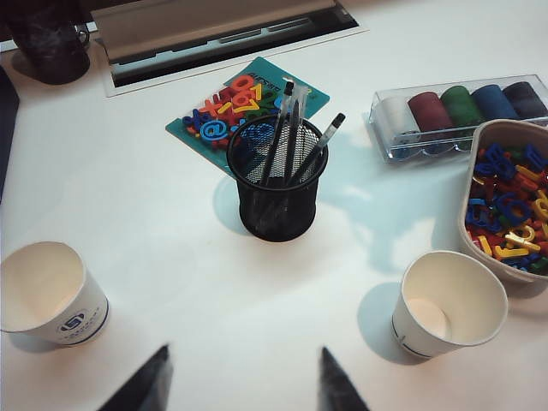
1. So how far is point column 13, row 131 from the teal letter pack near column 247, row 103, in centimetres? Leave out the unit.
29.4
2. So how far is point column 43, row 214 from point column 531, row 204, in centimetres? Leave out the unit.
51.5
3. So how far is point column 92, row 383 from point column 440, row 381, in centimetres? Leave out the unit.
29.8
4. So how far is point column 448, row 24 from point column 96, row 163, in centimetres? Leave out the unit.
55.1
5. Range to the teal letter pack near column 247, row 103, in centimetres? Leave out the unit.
49.9
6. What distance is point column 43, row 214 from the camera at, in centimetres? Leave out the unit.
42.5
